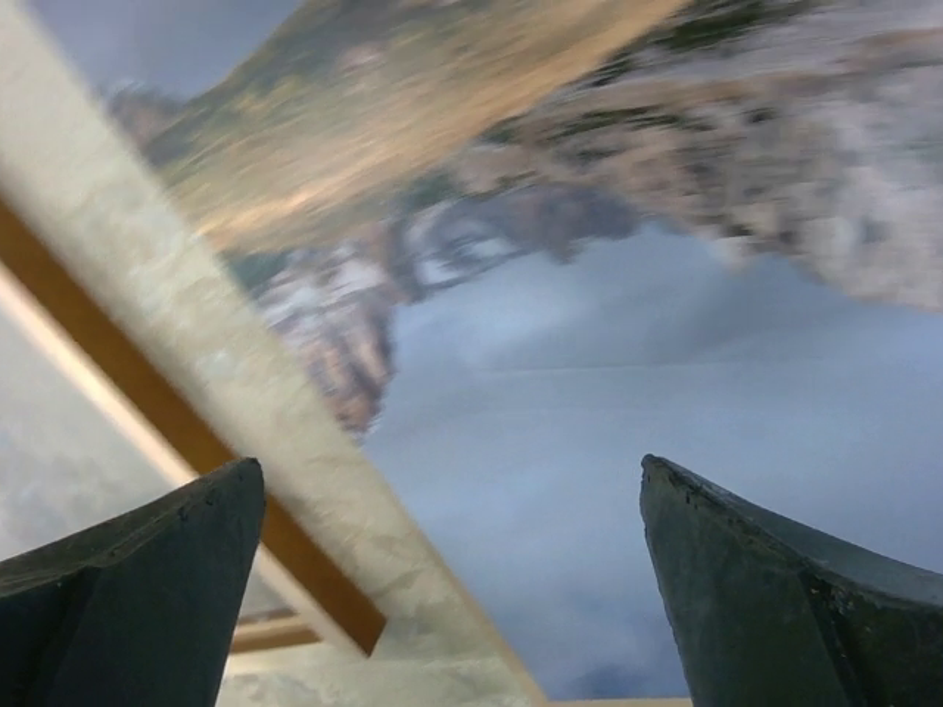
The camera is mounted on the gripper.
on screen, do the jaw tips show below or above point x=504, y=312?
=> Below
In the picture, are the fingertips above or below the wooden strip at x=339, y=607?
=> Above
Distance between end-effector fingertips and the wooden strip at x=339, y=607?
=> Approximately 15.5cm
